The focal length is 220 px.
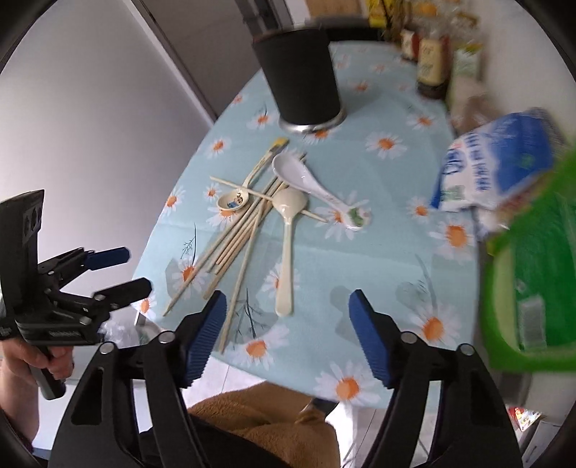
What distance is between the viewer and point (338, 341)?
190mm

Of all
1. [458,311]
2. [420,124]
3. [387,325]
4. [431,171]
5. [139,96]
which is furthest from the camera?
[139,96]

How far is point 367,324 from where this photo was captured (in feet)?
0.29

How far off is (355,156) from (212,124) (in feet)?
6.04

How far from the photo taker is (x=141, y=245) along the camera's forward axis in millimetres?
1330

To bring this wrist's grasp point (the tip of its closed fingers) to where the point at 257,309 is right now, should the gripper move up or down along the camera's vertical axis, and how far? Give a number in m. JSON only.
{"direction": "down", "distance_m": 0.039}

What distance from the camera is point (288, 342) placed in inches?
7.98

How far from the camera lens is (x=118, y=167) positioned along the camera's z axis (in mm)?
1046

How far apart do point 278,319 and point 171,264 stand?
18.1cm

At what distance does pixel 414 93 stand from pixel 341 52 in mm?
331

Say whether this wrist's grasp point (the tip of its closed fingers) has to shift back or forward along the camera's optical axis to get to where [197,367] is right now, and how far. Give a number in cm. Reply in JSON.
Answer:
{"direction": "back", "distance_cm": 5.6}

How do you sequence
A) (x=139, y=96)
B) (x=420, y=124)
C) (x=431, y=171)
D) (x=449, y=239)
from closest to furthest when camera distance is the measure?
(x=449, y=239), (x=431, y=171), (x=420, y=124), (x=139, y=96)

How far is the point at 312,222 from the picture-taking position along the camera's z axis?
25.4cm

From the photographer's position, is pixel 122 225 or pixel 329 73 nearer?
pixel 329 73

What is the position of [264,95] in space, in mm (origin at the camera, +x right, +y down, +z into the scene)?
(-47, -325, 427)

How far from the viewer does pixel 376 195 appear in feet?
0.80

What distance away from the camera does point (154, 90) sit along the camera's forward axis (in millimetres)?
1104

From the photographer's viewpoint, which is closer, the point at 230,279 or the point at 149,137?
the point at 230,279

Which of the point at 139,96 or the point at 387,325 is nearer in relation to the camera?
the point at 387,325

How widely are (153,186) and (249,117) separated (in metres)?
1.30

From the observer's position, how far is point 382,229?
0.737ft

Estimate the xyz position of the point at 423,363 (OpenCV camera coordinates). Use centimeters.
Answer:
(5.0, 4.5, 5.9)

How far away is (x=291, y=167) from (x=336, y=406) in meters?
1.07

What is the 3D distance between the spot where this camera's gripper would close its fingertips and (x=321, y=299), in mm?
94

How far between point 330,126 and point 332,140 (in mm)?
35

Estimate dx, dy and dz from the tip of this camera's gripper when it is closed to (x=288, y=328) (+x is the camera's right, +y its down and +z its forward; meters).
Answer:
(0.001, 0.054, 0.080)

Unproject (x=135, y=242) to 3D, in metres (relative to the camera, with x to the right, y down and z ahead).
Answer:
(-1.037, 0.023, 1.280)
